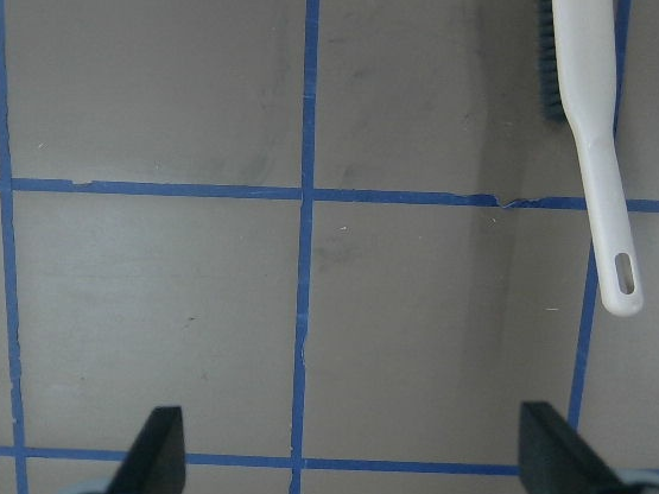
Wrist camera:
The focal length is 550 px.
From the wrist cam's point of view, where is the handle relative to the gripper's aim, horizontally and vertically (inches)? right: 7.6in, up: 0.5in
How far ahead of the fingertips is the handle, measured along the gripper's pointing direction (inches)? about 8.2in
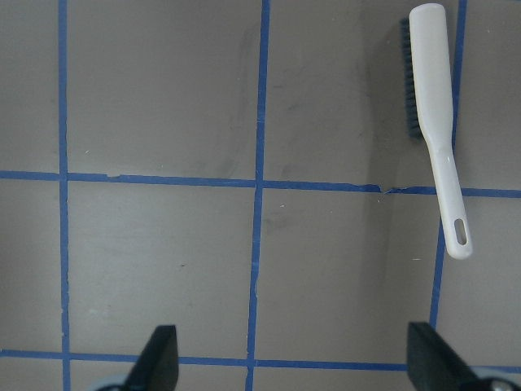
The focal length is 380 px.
From the wrist cam's point of view, where is the brush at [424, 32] relative to the gripper's aim, horizontally and vertically (inches)? right: 6.4in, up: 8.3in
How far ahead of the fingertips is the brush, measured along the gripper's pointing direction (inches)? about 10.4in
